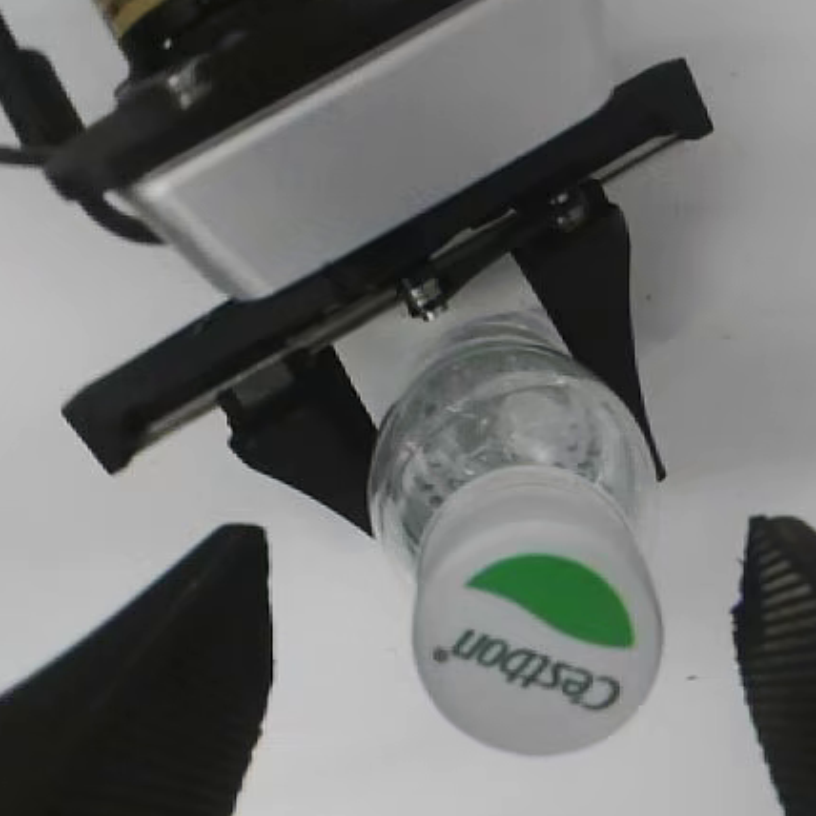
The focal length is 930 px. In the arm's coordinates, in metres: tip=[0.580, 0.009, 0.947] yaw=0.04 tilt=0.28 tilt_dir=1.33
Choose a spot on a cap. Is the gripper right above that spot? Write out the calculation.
Cap: at (536, 637)
Where the gripper would land: (512, 592)
Gap right in the picture ≈ 0.001 m
Gap up in the picture ≈ 0.000 m
Picture right, in the arm's axes = (cos(yaw), sin(yaw)) = (cos(0.04), sin(0.04)) = (0.999, 0.040)
Picture up, in the arm's axes = (-sin(yaw), cos(yaw)) = (-0.040, 0.999)
Move = gap right · picture right + gap up · picture up = 0.001 · (0.999, 0.040) + 0.000 · (-0.040, 0.999) = (0.001, 0.000) m
Target = tip + move = (0.580, 0.009) + (0.001, 0.000) = (0.581, 0.009) m
Length of the move = √(0.001² + 0.000²) = 0.001 m
Lined up (within 0.02 m)? 0.001 < 0.02, so yes
